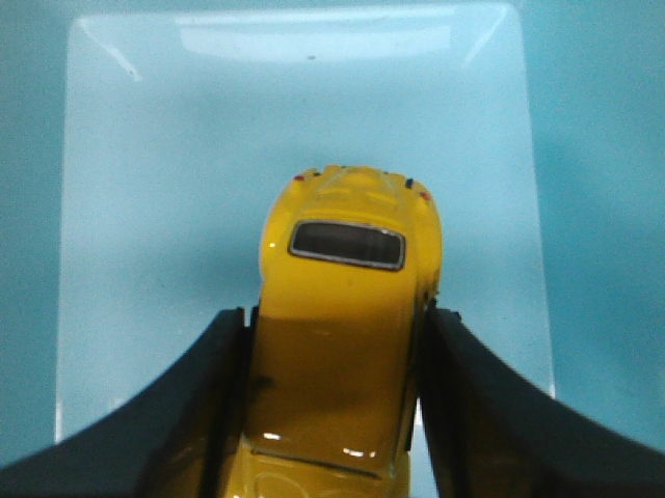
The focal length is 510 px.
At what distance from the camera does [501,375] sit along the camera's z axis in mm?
87

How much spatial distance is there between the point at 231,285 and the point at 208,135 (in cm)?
7.2

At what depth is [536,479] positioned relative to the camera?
62mm

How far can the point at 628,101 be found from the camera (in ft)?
0.570

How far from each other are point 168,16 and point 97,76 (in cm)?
4.5

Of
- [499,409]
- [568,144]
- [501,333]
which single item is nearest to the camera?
[499,409]

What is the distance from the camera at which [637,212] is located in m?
0.171

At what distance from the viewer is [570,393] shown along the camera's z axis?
0.218m

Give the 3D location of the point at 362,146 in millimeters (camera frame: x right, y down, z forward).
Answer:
(14, -38, 241)

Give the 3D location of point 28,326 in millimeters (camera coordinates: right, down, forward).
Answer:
(-124, 41, 208)

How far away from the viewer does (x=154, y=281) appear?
0.765ft

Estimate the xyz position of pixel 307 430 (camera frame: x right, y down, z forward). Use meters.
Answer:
(-0.005, 0.042, 0.105)

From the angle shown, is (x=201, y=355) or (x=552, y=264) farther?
(x=552, y=264)

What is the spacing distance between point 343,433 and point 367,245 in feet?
0.129

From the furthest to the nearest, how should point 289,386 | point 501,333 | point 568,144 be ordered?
point 501,333
point 568,144
point 289,386

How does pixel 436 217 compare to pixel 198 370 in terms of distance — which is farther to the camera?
pixel 436 217

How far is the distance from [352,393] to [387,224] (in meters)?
0.037

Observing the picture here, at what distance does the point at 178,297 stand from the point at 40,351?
5.9 centimetres

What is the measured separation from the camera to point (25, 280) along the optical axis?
0.681ft

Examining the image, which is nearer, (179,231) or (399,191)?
(399,191)

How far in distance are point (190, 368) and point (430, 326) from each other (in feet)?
0.168

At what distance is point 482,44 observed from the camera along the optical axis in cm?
24.9

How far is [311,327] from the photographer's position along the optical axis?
0.355 feet
